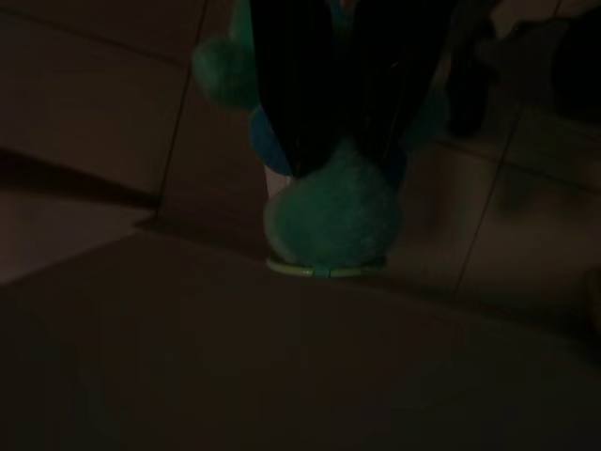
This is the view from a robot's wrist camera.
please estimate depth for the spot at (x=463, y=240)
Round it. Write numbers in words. Twenty-five inches.
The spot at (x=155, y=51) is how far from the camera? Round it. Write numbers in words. Twenty-five inches.
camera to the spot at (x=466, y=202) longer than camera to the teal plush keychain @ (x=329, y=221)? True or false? True.
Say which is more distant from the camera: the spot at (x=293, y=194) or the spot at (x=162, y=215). The spot at (x=162, y=215).
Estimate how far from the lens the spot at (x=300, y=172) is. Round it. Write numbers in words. Three inches.
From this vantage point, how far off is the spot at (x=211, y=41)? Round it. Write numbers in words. Four inches.
